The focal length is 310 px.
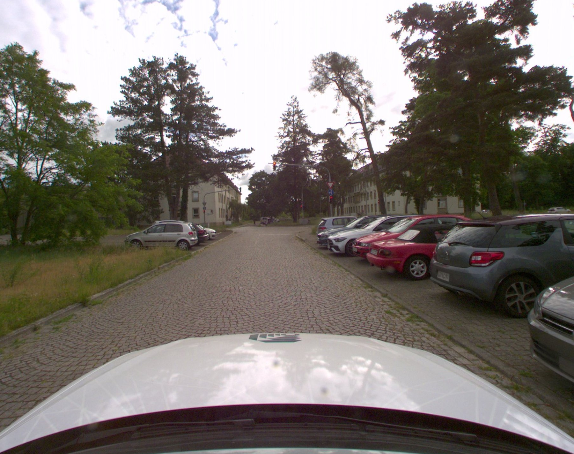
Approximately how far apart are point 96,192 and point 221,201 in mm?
56143

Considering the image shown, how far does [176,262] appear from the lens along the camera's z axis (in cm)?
1178

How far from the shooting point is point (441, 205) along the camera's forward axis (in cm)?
6758

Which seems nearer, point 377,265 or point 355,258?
point 377,265

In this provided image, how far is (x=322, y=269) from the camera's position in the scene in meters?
9.14

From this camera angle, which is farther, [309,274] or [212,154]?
[212,154]

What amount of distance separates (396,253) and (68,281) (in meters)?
8.30

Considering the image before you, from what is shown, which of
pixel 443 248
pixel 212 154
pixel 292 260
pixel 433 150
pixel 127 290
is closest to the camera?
pixel 443 248

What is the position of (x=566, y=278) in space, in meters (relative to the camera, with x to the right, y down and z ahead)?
(2.73, 0.49, 3.21)

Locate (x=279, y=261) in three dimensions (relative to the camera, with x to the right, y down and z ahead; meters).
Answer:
(-0.26, 1.16, 10.75)

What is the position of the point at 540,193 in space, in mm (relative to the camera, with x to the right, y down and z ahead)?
(65226, -8623, 83216)

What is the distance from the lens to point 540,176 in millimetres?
82552

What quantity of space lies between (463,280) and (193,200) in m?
63.8

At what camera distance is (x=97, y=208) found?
1615 centimetres

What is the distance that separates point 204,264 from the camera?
10.4m

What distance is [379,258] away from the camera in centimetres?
761

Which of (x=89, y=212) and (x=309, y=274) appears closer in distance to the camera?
(x=309, y=274)

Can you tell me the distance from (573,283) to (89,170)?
52.1 ft

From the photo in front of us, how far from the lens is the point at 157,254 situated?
1273 centimetres

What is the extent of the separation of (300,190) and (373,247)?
50141mm

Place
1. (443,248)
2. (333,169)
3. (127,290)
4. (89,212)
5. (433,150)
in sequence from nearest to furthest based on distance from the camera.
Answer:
1. (443,248)
2. (127,290)
3. (89,212)
4. (433,150)
5. (333,169)

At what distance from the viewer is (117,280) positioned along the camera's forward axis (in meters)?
7.84

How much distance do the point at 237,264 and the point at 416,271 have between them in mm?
5268
